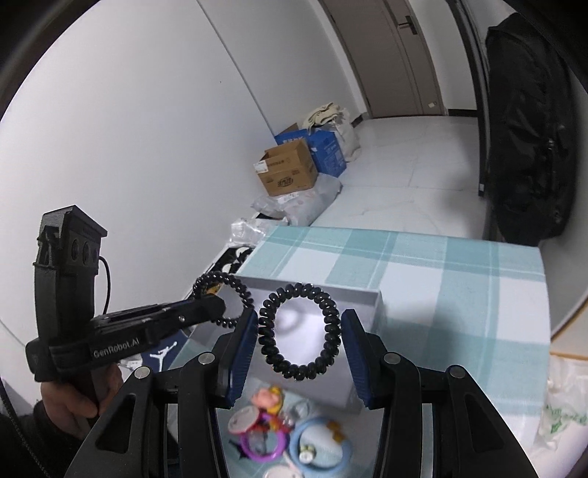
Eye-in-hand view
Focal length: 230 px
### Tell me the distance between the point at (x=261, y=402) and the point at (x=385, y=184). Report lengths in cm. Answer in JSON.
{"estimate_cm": 120.0}

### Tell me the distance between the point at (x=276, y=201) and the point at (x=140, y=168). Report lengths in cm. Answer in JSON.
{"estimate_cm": 70.2}

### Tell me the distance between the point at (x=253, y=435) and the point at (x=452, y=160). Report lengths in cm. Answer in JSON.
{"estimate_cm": 149.6}

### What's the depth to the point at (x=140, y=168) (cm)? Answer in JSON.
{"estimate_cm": 72.5}

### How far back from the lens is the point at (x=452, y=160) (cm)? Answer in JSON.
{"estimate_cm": 104.5}

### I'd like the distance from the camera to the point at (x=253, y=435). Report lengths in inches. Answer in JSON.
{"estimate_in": 6.3}

